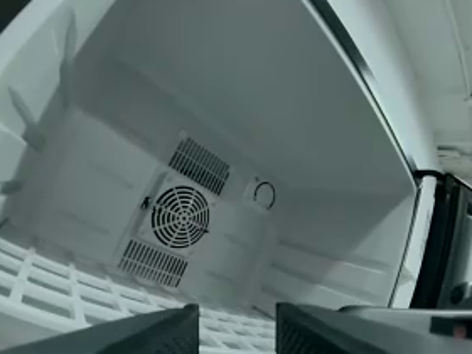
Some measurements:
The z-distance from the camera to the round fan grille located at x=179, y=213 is 32.4 cm.
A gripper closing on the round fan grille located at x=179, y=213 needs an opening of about 7.5 cm.
